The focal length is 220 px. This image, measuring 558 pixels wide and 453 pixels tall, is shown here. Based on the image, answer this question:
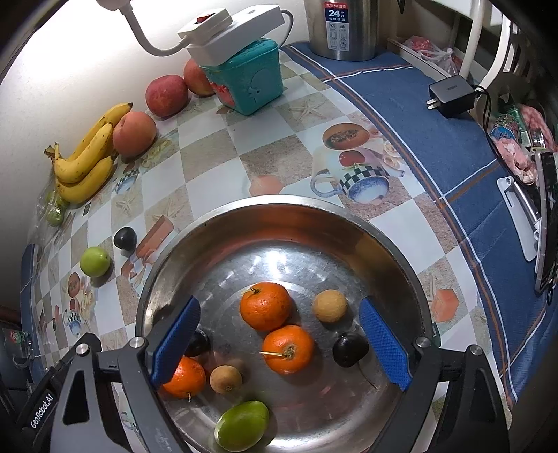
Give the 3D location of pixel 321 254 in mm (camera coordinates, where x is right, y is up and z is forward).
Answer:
(35, -12, 171)

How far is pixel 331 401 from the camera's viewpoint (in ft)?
0.443

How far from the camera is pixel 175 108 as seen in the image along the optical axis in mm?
267

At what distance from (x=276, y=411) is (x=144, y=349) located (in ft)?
0.458

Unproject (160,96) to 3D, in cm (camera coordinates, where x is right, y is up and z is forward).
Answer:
(-18.0, 22.2, 23.7)

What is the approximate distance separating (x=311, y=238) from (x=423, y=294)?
0.319 ft

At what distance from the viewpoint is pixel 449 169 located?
173 millimetres

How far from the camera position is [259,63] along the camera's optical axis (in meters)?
0.178

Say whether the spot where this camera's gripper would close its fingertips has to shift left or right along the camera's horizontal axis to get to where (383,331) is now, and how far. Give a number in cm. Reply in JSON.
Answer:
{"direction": "right", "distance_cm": 4.6}

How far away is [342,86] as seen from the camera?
0.235m

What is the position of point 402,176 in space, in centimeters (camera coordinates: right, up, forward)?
(12.4, 6.3, 18.0)

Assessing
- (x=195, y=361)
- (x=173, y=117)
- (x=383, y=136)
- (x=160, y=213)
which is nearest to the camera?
(x=195, y=361)

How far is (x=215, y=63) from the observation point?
157 millimetres

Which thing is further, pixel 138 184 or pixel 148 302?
pixel 138 184

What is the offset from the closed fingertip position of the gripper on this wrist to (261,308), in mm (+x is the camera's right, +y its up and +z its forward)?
(-13, -10, 9)

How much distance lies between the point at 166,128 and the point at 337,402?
0.409 m

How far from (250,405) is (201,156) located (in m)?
0.260

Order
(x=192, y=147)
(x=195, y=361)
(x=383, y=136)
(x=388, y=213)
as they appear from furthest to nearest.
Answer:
(x=192, y=147)
(x=383, y=136)
(x=388, y=213)
(x=195, y=361)

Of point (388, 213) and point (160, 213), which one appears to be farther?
point (160, 213)

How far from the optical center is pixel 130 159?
0.882 feet

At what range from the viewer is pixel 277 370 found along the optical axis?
0.422ft

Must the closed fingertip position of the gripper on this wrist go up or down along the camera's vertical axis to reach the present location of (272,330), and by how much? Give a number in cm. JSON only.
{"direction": "down", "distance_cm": 3.0}

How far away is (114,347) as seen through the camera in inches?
7.14

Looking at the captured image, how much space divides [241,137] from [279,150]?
54mm

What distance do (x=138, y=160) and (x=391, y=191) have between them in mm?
339

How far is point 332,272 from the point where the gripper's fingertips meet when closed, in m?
0.058
